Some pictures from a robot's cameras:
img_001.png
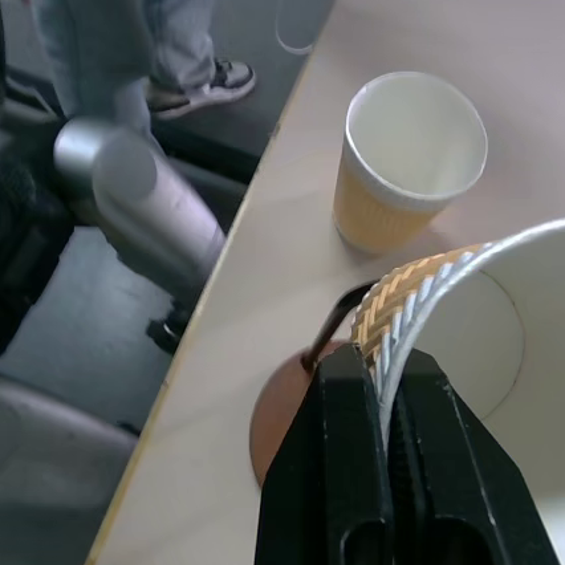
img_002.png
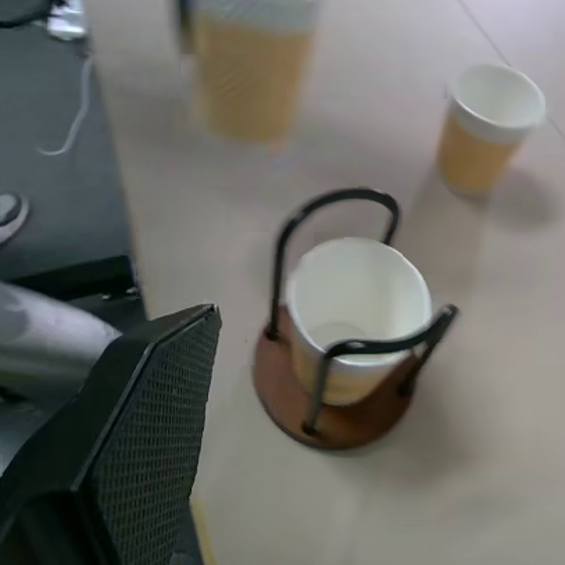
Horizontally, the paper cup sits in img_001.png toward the right.
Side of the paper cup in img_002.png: right.
